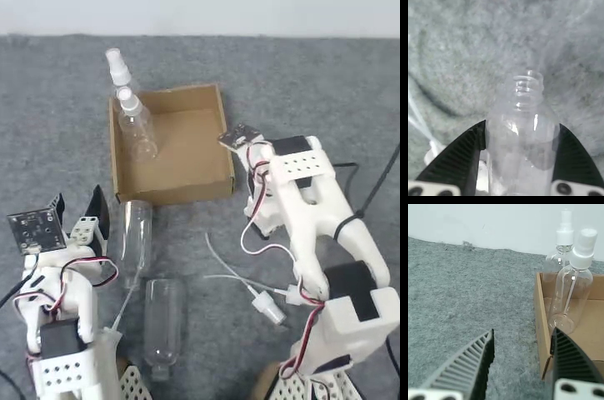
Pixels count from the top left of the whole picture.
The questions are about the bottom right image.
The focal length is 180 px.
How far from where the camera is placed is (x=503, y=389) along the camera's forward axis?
0.236m

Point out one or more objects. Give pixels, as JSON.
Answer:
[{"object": "cardboard box", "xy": [543, 326]}, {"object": "capped bottle", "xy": [572, 287]}]

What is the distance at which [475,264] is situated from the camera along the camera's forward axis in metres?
0.434

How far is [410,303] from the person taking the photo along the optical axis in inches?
13.61

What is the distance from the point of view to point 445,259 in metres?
0.449

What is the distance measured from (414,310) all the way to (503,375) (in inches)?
7.80

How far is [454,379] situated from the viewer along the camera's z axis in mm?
81

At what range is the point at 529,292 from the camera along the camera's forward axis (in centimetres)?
36.4

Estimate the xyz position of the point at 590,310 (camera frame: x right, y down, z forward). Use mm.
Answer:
(151, 16, 325)

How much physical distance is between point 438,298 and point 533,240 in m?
0.266

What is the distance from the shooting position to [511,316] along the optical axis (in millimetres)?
323

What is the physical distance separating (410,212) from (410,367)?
41.1cm

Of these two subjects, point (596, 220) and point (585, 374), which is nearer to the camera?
point (585, 374)

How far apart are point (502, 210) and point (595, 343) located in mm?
342

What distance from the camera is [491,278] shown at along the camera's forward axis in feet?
1.299

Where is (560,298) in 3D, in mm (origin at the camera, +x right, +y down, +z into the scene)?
(81, -6, 271)

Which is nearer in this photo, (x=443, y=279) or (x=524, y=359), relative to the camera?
(x=524, y=359)

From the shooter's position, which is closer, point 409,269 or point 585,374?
point 585,374
